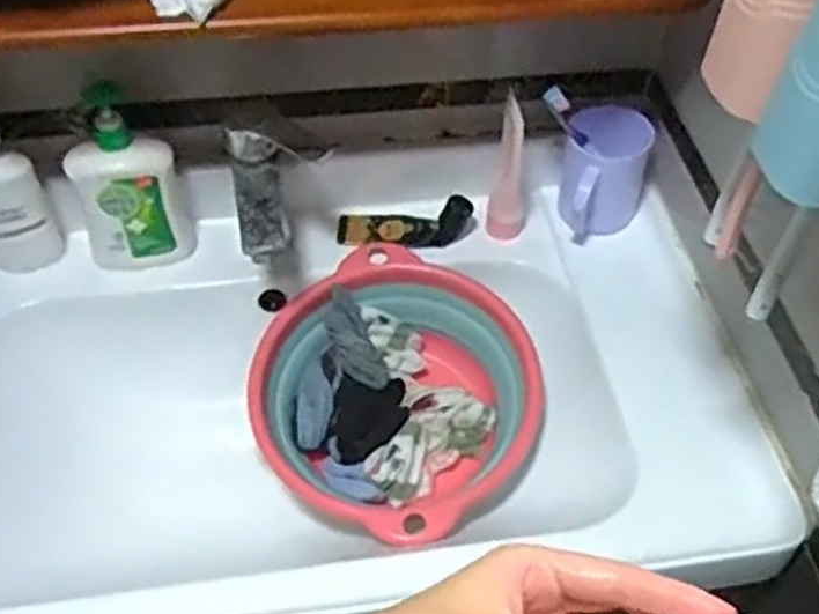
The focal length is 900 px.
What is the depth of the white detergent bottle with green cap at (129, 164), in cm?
85.4
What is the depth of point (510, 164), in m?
0.869
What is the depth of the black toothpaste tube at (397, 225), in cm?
92.9
